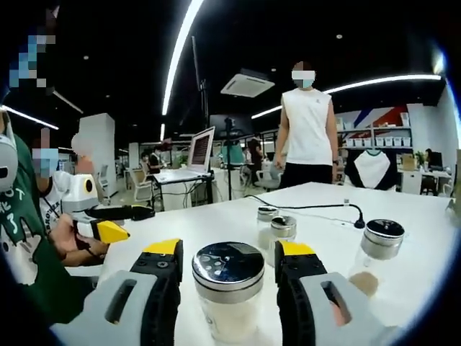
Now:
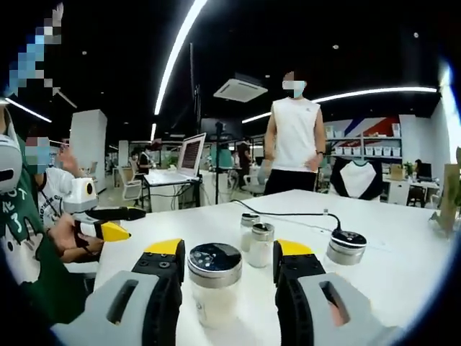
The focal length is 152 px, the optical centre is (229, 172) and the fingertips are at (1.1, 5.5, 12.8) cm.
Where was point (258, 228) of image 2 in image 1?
[278, 223]
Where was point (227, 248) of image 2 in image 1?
[243, 247]
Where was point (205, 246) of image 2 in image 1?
[218, 245]
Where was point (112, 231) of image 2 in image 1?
[109, 230]
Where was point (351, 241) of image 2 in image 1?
[387, 230]
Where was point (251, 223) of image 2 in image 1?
[269, 218]
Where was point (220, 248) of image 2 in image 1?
[234, 247]
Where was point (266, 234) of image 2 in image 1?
[288, 229]
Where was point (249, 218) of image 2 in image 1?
[266, 211]
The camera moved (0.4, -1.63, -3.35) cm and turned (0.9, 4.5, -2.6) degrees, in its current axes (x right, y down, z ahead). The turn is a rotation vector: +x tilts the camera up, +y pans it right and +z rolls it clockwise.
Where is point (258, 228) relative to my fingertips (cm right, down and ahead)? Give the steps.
Same point in image 1: (278, 223)
Lens distortion: small
Without the rotation = (278, 223) rotated by (-0.9, -4.5, 2.6) degrees = (263, 226)
Parallax in x = 263 - 258 = 5 px, too small to triangulate
Depth by eye ≈ 26.7 cm
Right of the camera ≈ 5.6 cm
Down from the camera ≈ 10.5 cm
From the fingertips = (right, down, depth) - fingertips = (5.6, 10.5, 26.7) - (1.1, 5.5, 12.8) = (4.5, 5.0, 13.9) cm
If I closed now, would that point be between the fingertips? no
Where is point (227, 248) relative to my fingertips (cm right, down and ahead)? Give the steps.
Same point in image 1: (243, 247)
Lens distortion: small
Without the rotation = (243, 247) rotated by (-0.9, -4.5, 2.6) degrees = (228, 250)
Parallax in y = 250 - 248 = 2 px, too small to triangulate
Depth by eye ≈ 14.5 cm
Right of the camera ≈ -0.1 cm
Down from the camera ≈ 7.9 cm
From the fingertips = (right, down, depth) - fingertips = (-0.1, 7.9, 14.5) - (1.1, 5.5, 12.8) = (-1.2, 2.4, 1.7) cm
If I closed now, would that point be between the fingertips? no
